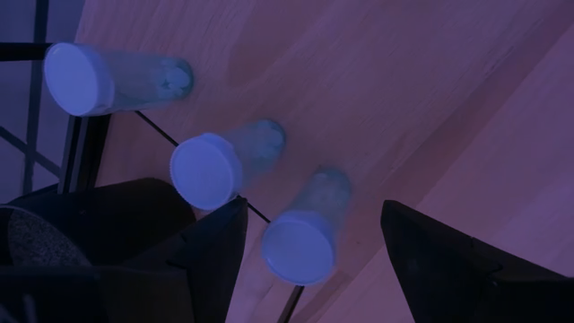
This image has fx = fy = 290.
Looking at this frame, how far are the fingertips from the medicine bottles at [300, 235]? 1.7 centimeters.
